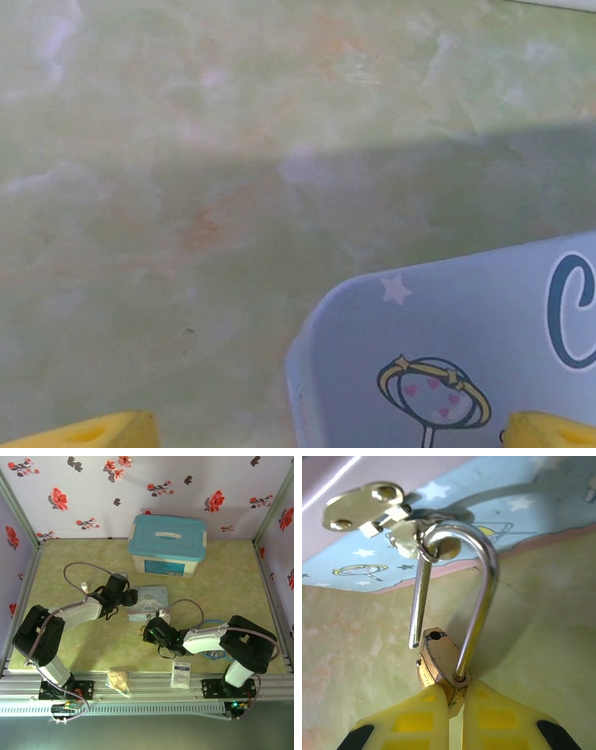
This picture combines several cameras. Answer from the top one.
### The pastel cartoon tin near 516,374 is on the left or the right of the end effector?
The pastel cartoon tin near 516,374? right.

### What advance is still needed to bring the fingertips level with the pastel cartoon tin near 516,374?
6 mm ahead.

